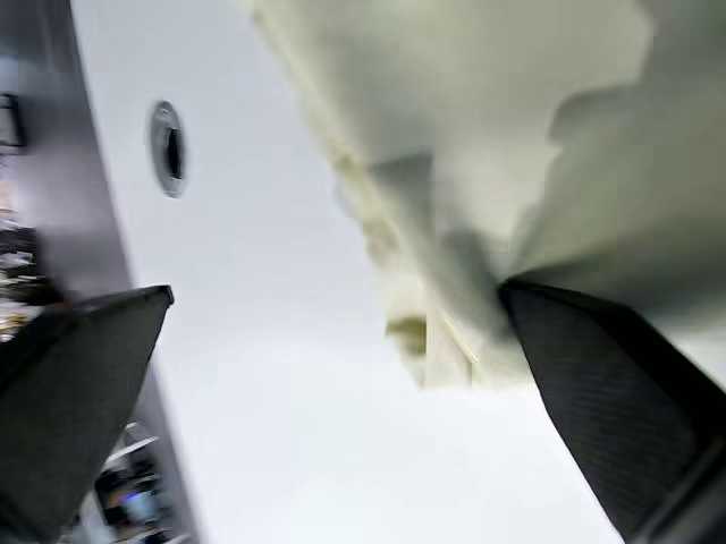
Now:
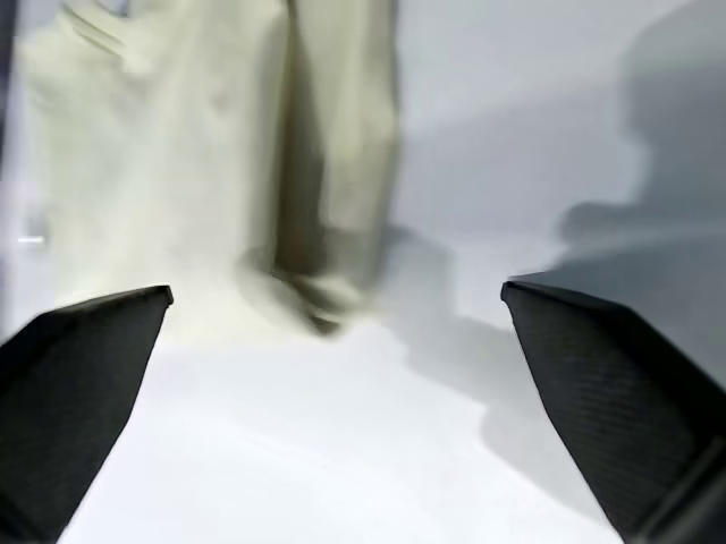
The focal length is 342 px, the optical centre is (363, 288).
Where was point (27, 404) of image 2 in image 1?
on the gripper
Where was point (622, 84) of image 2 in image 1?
out of view
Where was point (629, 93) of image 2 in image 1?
out of view
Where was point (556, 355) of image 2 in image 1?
on the gripper
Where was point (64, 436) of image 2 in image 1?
on the gripper
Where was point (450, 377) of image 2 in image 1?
out of view
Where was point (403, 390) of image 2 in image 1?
out of view
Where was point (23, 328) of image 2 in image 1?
on the gripper
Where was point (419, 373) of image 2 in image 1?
out of view
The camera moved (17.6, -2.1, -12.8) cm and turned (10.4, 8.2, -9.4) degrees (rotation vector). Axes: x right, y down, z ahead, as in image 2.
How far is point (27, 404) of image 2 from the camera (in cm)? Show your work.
In image 1: it moves with the camera, so can't triangulate
Depth ≈ 5.4 cm
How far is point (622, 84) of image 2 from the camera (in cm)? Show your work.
In image 1: out of view, so can't triangulate
Depth ≈ 9.1 cm
